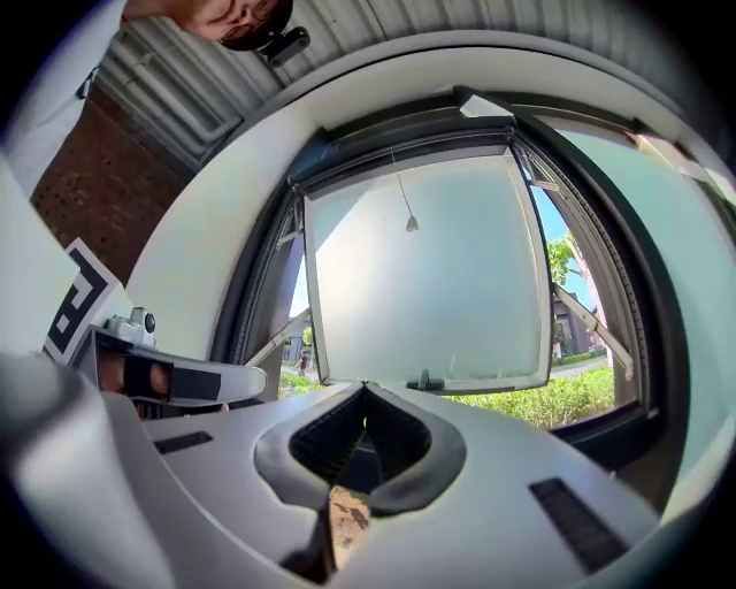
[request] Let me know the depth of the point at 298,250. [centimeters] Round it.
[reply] Estimated at 64 centimeters.
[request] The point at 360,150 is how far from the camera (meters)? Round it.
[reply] 0.47 meters from the camera.
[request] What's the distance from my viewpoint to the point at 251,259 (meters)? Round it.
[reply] Looks like 0.45 meters.
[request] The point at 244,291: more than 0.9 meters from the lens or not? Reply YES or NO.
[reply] NO.
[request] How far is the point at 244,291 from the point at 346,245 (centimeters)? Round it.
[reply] It's about 37 centimeters.
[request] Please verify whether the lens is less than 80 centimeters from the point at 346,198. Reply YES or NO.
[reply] YES.
